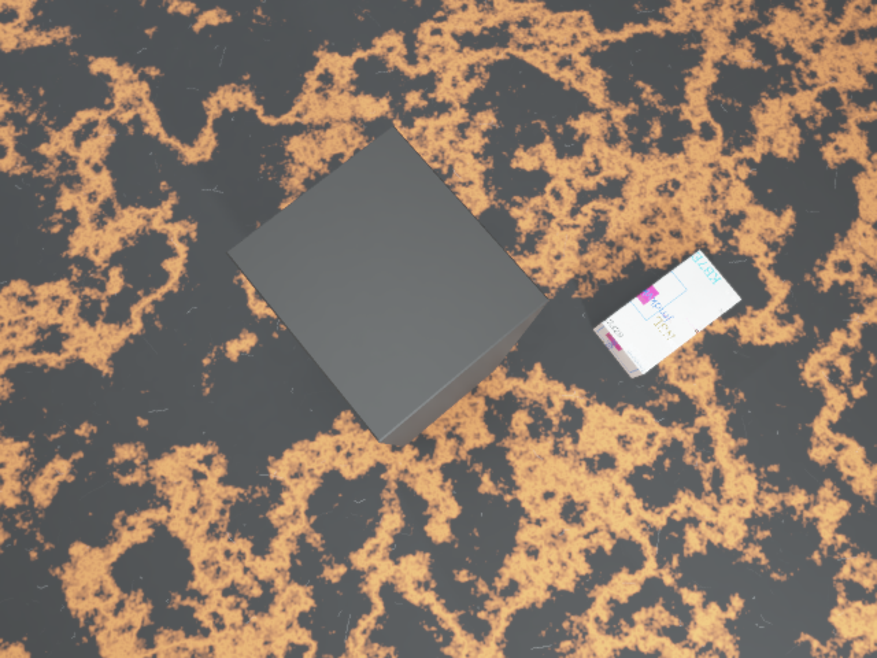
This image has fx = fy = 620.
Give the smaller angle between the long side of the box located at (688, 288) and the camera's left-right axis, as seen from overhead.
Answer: 36 deg
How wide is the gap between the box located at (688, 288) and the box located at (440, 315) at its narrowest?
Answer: 83mm
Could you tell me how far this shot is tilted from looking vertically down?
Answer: 11 deg
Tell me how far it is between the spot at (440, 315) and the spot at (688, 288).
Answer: 282mm
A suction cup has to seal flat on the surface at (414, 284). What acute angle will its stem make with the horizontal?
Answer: 90 deg
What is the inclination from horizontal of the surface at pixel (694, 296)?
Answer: 0 deg
